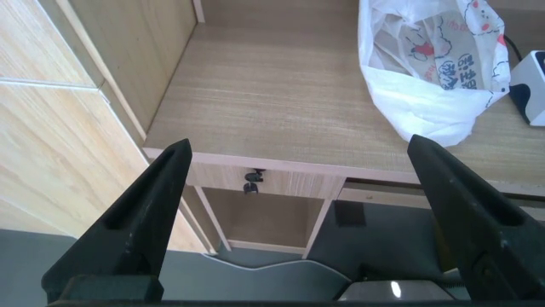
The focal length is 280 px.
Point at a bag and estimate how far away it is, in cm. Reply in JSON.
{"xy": [434, 69], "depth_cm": 51.8}
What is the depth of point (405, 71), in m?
0.51
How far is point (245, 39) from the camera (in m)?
0.56
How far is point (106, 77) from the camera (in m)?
0.33
